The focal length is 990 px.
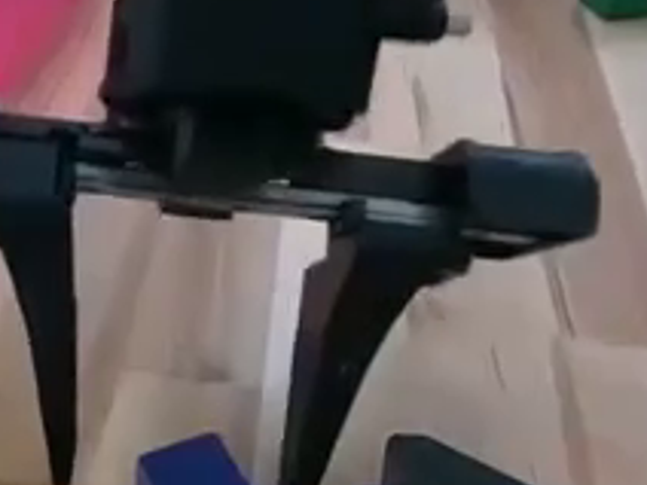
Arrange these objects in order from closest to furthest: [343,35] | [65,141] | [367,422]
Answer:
[343,35], [65,141], [367,422]

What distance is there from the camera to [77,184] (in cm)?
24.4

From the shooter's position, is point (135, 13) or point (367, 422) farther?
point (367, 422)

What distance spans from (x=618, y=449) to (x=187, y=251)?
0.149m

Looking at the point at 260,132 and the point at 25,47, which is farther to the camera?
the point at 25,47

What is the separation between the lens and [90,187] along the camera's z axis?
0.246 metres

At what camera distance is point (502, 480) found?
99mm

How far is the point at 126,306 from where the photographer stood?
1.079 ft

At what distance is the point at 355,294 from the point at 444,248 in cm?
2.3

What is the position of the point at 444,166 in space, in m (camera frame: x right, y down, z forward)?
(0.027, -0.018, 0.252)

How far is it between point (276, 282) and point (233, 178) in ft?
0.372

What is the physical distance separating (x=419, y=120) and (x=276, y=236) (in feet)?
0.336

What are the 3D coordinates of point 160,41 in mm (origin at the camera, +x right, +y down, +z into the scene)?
(-35, -44, 216)

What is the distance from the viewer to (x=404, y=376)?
12.72 inches

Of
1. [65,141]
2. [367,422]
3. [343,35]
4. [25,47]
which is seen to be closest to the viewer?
[343,35]

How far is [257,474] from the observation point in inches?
11.17

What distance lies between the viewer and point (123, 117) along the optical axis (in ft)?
0.773

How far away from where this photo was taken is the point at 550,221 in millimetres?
247

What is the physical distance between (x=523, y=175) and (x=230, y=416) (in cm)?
11.1

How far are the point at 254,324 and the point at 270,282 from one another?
22 millimetres

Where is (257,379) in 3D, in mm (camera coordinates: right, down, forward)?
(-21, 43, 312)

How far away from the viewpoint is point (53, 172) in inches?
9.06
